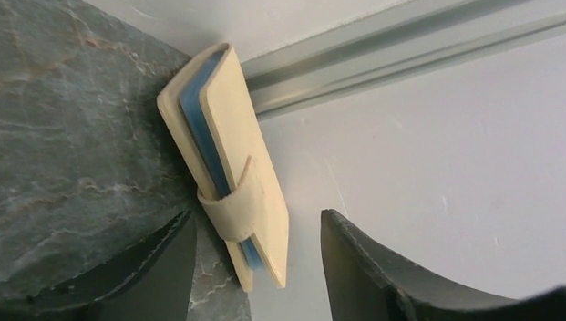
Operator: If I'm looking through this camera, how far away is the surface at <125, 237>?
Robot: 13.5 cm
Operator: The surface at <138, 235> or the surface at <412, 106>, which one's closer?
Robot: the surface at <138, 235>
Operator: Give me the direct distance from the surface at <412, 106> to the surface at <190, 186>.
Robot: 12.8 cm
Operator: The surface at <338, 273> is how far from the camera?
Robot: 11.0 cm
Operator: Which of the surface at <324, 56> and the surface at <190, 186> is at the greater distance from the camera?
Robot: the surface at <324, 56>
Operator: Estimate depth: the surface at <487, 276>.
Robot: 19.5 cm
